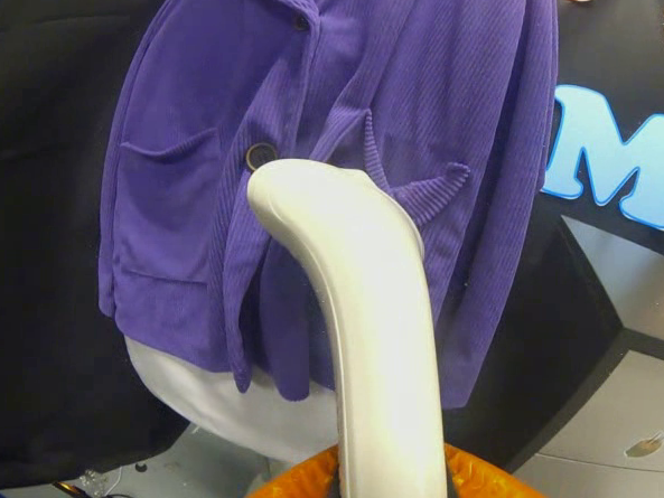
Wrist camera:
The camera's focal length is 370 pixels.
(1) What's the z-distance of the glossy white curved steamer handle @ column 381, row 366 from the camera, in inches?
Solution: 3.9 in
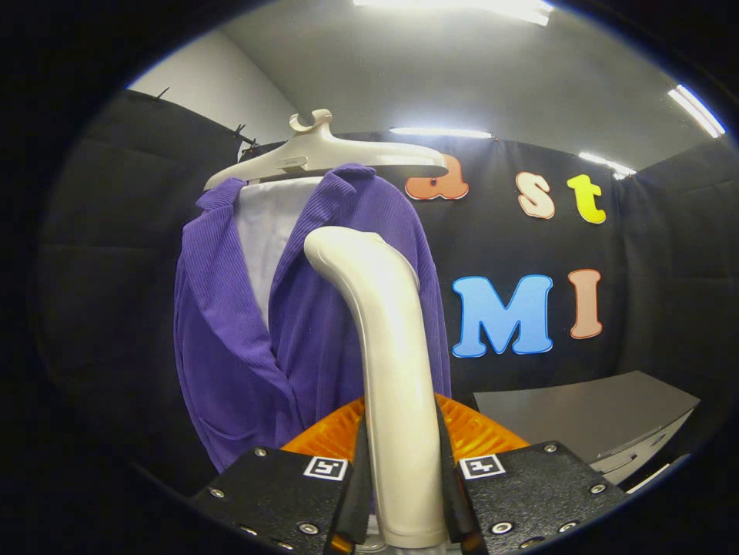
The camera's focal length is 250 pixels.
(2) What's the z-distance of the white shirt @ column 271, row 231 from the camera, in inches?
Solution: 10.7 in
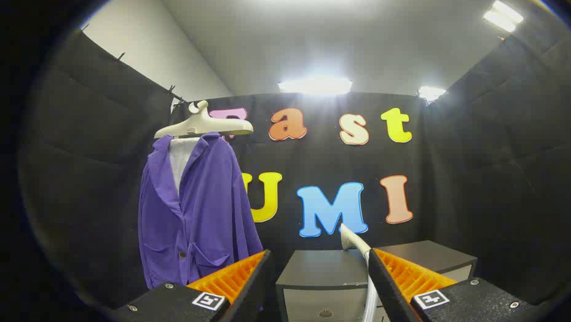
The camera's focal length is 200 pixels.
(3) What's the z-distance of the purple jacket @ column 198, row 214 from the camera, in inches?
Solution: 18.2 in
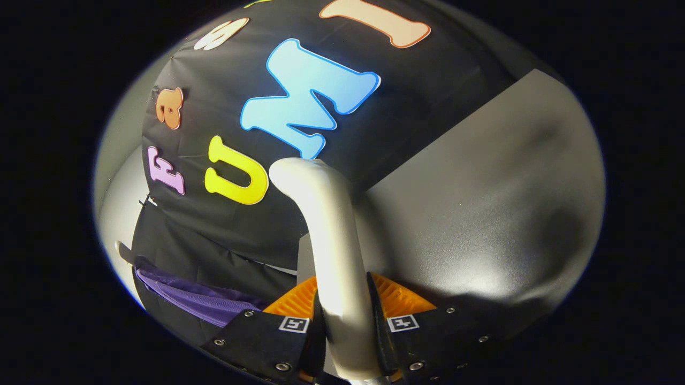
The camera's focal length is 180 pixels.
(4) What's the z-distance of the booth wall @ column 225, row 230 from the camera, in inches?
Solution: 31.2 in
